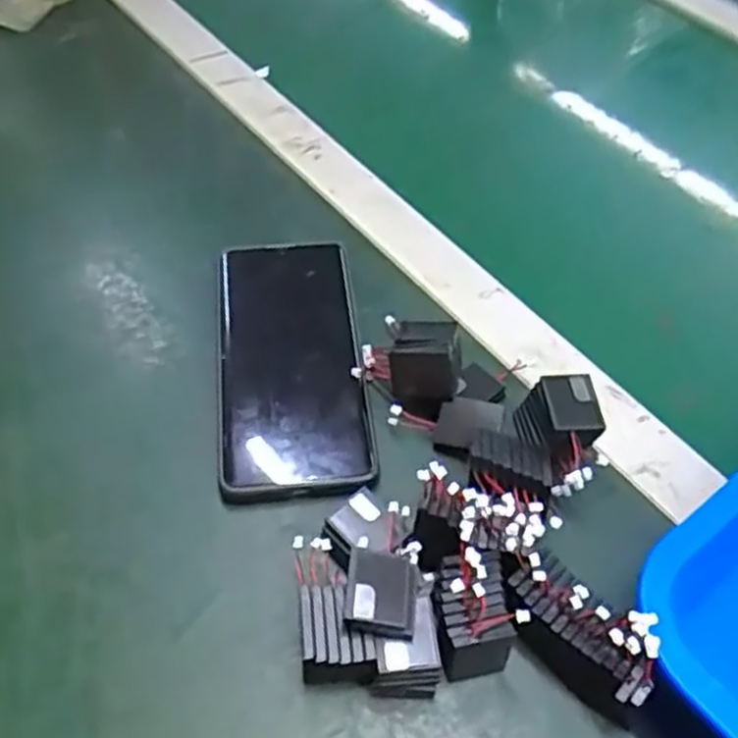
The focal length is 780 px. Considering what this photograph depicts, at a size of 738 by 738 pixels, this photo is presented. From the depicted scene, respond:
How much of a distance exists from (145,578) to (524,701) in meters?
0.17

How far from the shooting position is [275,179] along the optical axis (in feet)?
1.72

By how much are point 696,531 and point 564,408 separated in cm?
7.9

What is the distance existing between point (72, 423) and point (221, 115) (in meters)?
0.28

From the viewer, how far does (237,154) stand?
0.55 meters

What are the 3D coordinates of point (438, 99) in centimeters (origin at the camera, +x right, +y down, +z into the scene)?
(5.3, -20.5, 59.6)

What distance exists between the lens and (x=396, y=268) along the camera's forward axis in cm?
48.1

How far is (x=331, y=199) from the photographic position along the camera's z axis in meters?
0.51

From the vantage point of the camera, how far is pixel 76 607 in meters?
0.34

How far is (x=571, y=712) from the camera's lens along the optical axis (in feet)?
1.04

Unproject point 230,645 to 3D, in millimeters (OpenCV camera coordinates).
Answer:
(-59, 117, 331)

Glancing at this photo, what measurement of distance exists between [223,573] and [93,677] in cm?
6.6

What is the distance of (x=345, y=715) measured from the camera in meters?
0.32

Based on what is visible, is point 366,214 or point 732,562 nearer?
point 732,562

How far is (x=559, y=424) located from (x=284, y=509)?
135mm

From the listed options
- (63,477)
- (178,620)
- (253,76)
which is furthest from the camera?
(253,76)

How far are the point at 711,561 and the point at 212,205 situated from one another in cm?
36.6

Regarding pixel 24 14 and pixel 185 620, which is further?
pixel 24 14

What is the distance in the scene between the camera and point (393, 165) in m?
0.60

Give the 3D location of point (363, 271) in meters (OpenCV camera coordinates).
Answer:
(-0.003, -0.058, 0.464)

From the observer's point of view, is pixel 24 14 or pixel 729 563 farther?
pixel 24 14

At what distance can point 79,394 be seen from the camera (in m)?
0.41

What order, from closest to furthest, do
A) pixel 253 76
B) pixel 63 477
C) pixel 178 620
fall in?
pixel 178 620, pixel 63 477, pixel 253 76
